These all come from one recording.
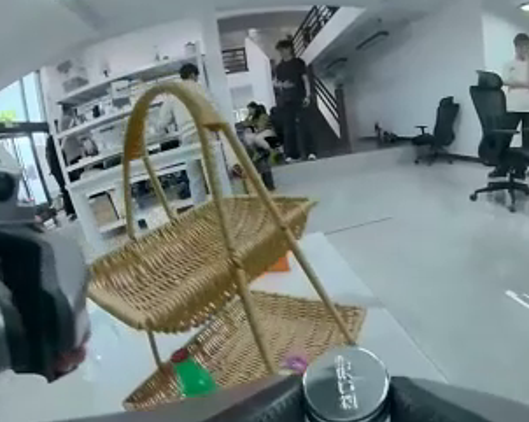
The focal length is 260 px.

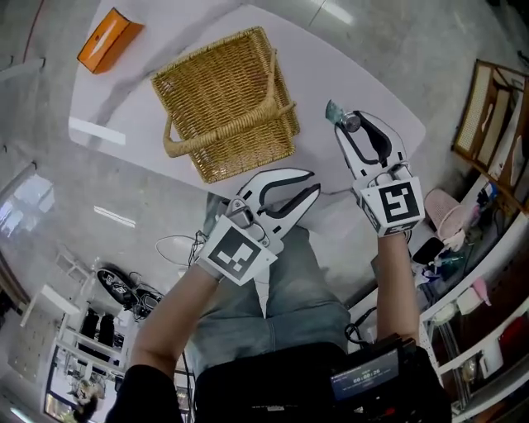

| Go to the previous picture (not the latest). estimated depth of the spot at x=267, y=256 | 0.22m. |
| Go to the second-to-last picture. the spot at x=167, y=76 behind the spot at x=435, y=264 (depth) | 2.43m. |
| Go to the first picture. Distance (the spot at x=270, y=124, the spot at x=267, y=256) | 5.19m. |
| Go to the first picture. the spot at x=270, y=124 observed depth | 5.13m. |
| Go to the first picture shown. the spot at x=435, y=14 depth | 3.45m. |
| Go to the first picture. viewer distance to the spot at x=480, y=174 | 2.64m. |
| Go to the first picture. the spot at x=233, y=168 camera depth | 3.69m. |
